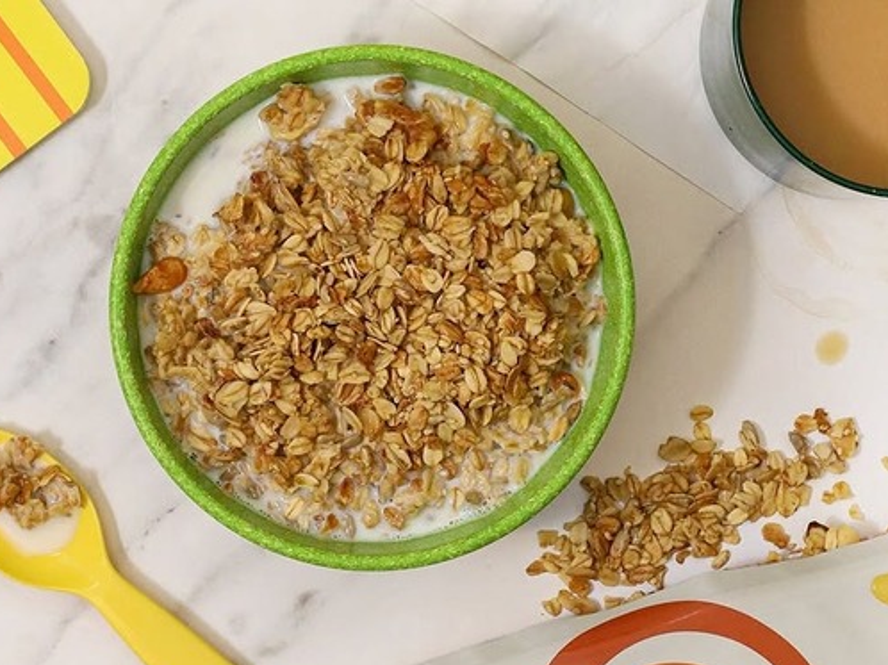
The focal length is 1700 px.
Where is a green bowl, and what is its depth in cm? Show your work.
Location: (523, 123)
Edges: (209, 102), (541, 509)
Size in the image = sqrt((541 - 209)^2 + (509 - 102)^2) = 525 px
True size ≈ 14.5 cm
Distance from the camera = focal length * true size / size in the image = 1700 * 14.5 / 525 = 47.0 cm
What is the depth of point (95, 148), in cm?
50.3
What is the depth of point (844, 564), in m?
0.501
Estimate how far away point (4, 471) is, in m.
0.497
